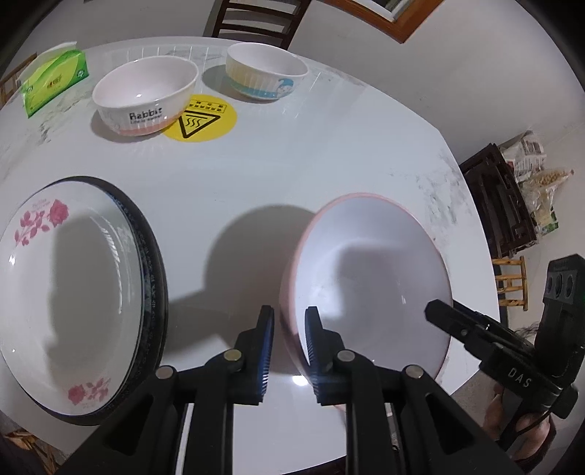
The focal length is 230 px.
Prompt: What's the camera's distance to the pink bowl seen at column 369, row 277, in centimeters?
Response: About 19.7 cm.

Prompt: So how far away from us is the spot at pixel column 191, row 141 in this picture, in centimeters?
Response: Roughly 20.3 cm.

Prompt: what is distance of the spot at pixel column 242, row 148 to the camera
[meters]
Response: I'd estimate 0.223 m.

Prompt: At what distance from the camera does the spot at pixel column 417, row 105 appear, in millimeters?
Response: Maybe 1035 mm.

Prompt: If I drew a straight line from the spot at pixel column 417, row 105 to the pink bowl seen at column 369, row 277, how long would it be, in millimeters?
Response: approx 1492 mm

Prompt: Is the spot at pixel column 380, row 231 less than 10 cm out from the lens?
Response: no

